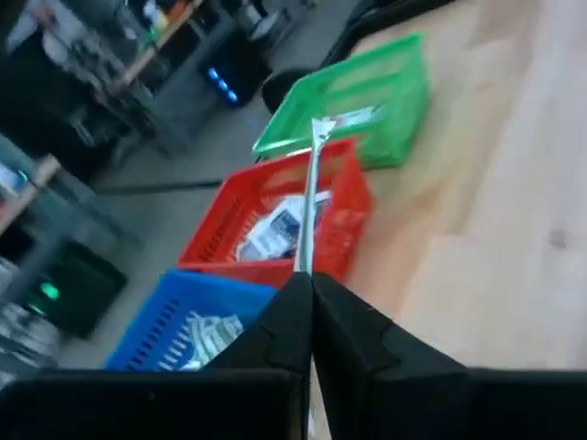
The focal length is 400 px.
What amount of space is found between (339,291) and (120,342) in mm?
281

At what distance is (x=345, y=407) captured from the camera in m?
0.073

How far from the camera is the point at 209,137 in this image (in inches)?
147.13

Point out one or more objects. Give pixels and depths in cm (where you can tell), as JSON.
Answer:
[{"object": "thin white packet", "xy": [308, 215]}, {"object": "red basket", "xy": [285, 220], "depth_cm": 35.0}]

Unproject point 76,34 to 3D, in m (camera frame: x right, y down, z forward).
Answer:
(-1.822, -1.555, 3.228)

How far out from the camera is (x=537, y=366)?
18.4 cm

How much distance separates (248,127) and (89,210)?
1392 mm

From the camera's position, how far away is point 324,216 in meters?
0.261

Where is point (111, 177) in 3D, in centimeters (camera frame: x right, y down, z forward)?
(-179.7, -41.7, 383.0)

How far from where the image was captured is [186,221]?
9.208ft

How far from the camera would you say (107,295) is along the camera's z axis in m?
2.612

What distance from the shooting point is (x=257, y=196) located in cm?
39.9

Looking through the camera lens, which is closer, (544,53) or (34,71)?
(544,53)

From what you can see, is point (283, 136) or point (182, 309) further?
point (283, 136)

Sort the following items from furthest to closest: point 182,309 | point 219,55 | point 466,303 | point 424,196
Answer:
point 219,55
point 182,309
point 424,196
point 466,303

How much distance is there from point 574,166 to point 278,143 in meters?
0.234

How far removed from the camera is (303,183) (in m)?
0.358

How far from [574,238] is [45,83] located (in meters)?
4.099
